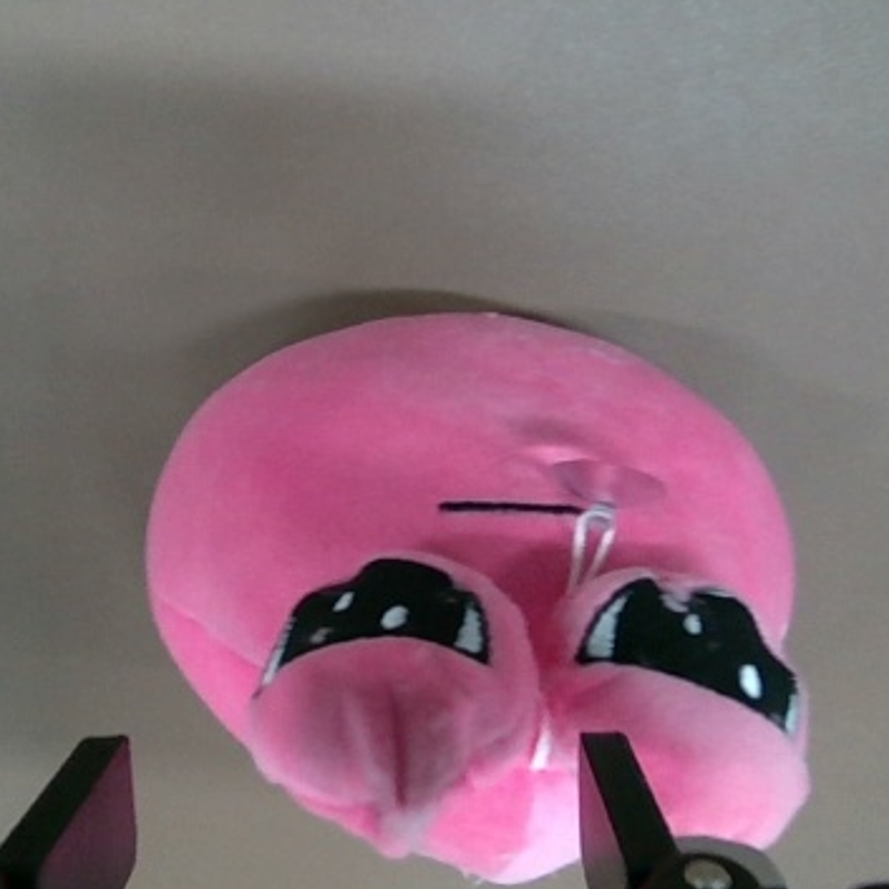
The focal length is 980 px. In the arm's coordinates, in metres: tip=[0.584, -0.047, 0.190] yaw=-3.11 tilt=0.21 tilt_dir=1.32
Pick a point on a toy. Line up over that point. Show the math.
Toy: at (454, 542)
Going straight down, the gripper lands at: (361, 730)
Error right in the picture ≈ 0.016 m
Error up in the picture ≈ 0.009 m
Picture right, in the arm's axes = (cos(yaw), sin(yaw)) = (cos(-3.11), sin(-3.11)) = (-1.000, -0.032)
Picture up, in the arm's axes = (-sin(yaw), cos(yaw)) = (0.032, -1.000)
Move = error right × picture right + error up × picture up = 0.016 × (-1.000, -0.032) + 0.009 × (0.032, -1.000) = (-0.016, -0.010) m
Goal = tip + move = (0.584, -0.047) + (-0.016, -0.010) = (0.568, -0.057) m
Distance to move = √((-0.016)² + (-0.010)²) = 0.019 m
Lined up before the move (within 0.02 m)? 0.019 < 0.02, so yes
